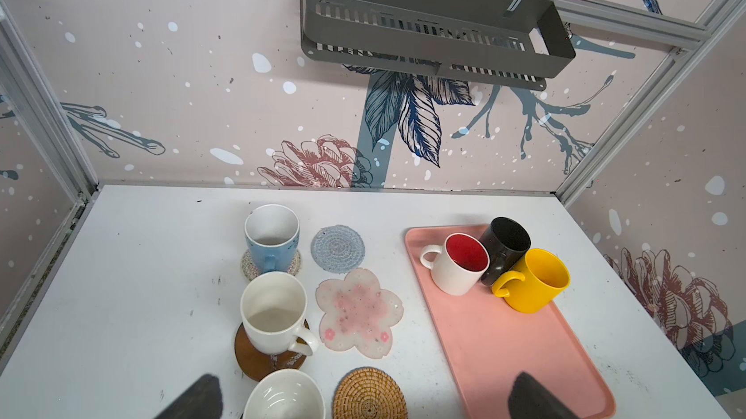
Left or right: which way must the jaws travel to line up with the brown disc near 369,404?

right

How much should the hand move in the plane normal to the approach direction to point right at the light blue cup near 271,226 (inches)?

5.8 inches left, 5.9 inches down

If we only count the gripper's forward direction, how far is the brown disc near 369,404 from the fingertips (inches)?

~8.1 inches

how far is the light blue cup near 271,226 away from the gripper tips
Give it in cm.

~43.2 centimeters

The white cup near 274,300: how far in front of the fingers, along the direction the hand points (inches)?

~10.9 inches

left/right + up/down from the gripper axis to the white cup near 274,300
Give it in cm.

12.4 centimeters left, 21.1 centimeters down

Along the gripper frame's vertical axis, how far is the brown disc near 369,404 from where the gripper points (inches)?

12.8 inches down

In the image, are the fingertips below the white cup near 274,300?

yes

